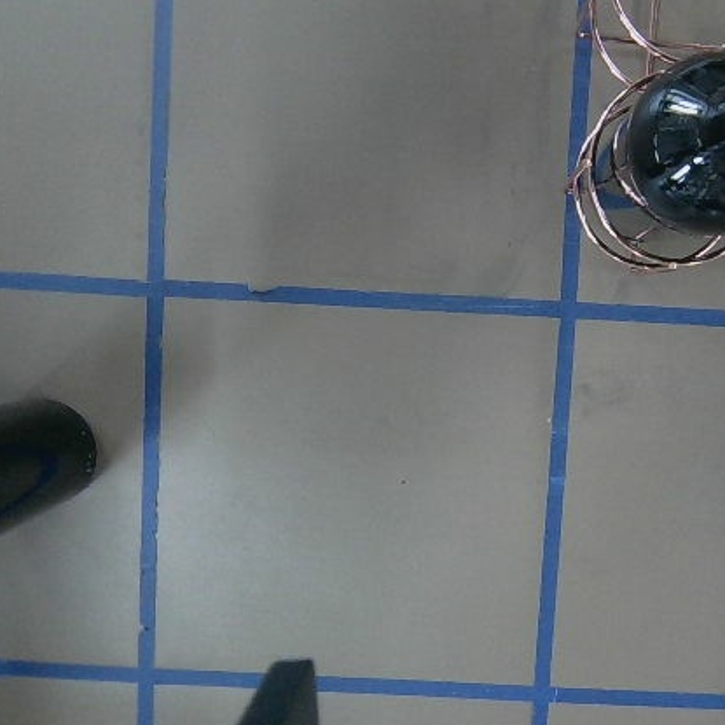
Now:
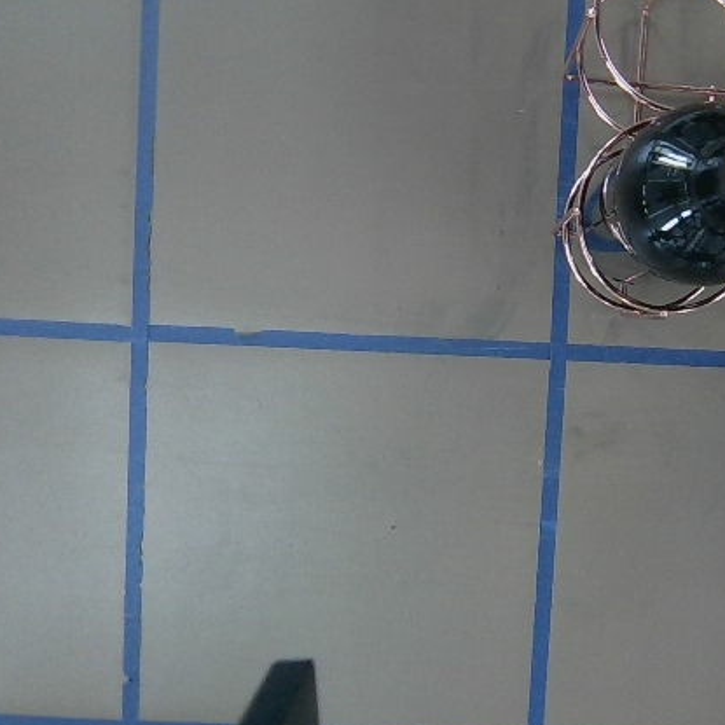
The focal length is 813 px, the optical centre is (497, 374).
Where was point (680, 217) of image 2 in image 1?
[691, 164]
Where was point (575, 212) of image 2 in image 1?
[587, 164]
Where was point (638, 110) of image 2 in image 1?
[650, 63]
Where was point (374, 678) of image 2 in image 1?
[384, 629]
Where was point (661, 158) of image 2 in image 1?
[672, 106]
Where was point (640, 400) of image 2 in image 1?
[648, 359]
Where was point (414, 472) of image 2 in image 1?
[425, 428]
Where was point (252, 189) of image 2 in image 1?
[266, 146]
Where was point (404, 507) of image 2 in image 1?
[414, 462]
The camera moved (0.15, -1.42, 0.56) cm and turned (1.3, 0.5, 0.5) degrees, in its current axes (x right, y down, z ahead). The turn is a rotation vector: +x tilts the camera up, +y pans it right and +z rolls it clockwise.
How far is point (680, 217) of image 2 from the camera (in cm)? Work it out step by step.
Match in image 1: (691, 164)
Lens distortion: small
Corrected for the turn = (691, 164) rotated by (-1.3, -0.5, -0.5) degrees = (681, 182)
Parallax in y = 182 - 217 = -35 px
Pixels from centre = 182 - 374 = -192 px
Depth = (focal length * move down - pixels from centre * move ahead) / parallax = (813 * (-1.42) - (-192) * 0.56) / (-35) = (-1154.46 - (-107.52)) / (-35) = -1046.94 / (-35) = 29.9 cm
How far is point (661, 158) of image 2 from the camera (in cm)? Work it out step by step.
Match in image 1: (672, 106)
Lens distortion: small
Corrected for the turn = (672, 106) rotated by (-1.3, -0.5, -0.5) degrees = (661, 125)
Parallax in y = 125 - 158 = -33 px
Pixels from centre = 125 - 374 = -249 px
Depth = (focal length * move down - pixels from centre * move ahead) / parallax = (813 * (-1.42) - (-249) * 0.56) / (-33) = (-1154.46 - (-139.44)) / (-33) = -1015.02 / (-33) = 30.8 cm
